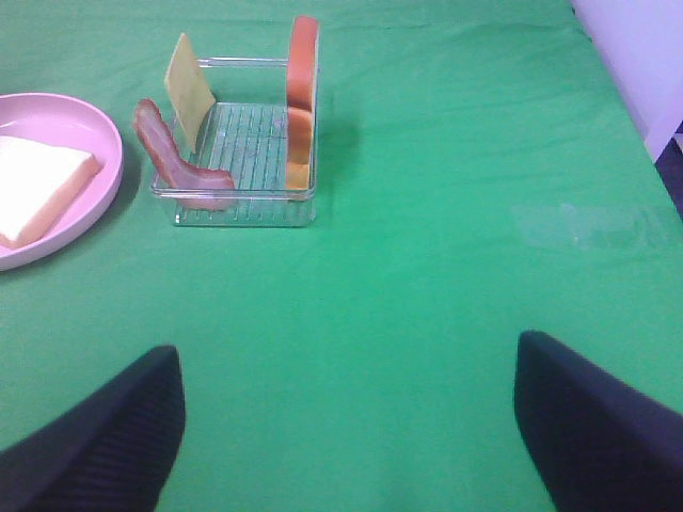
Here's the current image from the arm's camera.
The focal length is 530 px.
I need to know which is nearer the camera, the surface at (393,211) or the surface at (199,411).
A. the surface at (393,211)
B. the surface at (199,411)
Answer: B. the surface at (199,411)
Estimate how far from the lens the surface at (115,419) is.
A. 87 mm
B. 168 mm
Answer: A. 87 mm
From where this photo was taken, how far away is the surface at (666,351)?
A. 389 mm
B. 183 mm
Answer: A. 389 mm
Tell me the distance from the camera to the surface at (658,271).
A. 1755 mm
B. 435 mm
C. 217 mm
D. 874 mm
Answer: B. 435 mm
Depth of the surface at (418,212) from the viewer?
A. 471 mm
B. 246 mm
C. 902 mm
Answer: A. 471 mm
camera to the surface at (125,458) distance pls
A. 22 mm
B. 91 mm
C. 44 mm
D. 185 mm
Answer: B. 91 mm
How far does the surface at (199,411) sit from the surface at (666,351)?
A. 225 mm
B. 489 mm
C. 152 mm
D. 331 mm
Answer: D. 331 mm
